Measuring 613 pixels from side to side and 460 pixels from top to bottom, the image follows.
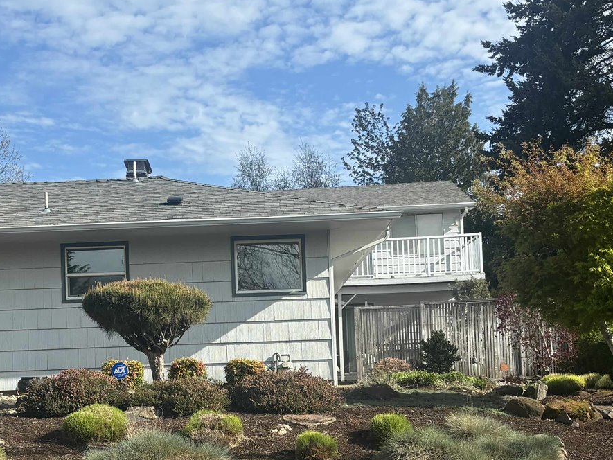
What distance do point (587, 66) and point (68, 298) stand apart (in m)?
23.6

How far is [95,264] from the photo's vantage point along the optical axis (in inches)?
594

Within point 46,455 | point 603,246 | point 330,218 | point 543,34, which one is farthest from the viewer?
point 543,34

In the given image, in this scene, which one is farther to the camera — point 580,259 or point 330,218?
point 330,218

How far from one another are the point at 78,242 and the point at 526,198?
7532 mm

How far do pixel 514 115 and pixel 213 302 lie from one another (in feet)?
71.2

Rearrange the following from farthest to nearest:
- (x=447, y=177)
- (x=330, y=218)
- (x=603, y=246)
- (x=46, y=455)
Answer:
1. (x=447, y=177)
2. (x=330, y=218)
3. (x=603, y=246)
4. (x=46, y=455)

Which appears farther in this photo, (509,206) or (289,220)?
(289,220)

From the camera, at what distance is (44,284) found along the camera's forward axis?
1493 centimetres

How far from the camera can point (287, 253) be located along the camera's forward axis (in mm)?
15329

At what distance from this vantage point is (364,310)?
19.7 metres

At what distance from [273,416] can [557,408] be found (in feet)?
10.3

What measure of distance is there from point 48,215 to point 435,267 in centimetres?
1331

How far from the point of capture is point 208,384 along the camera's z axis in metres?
10.4

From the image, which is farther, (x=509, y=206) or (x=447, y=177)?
(x=447, y=177)

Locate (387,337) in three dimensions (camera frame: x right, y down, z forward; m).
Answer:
(1.74, 2.34, 19.74)

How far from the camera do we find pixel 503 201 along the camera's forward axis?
11715 millimetres

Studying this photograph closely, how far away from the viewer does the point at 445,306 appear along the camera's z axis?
63.9ft

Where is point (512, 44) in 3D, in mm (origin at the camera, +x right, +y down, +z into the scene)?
(7418, -6667, 35014)

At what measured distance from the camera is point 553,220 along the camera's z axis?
1106 cm

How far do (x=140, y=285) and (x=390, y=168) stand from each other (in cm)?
3845

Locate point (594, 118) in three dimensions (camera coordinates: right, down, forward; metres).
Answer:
(9.84, -3.76, 33.18)

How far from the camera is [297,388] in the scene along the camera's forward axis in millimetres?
10292
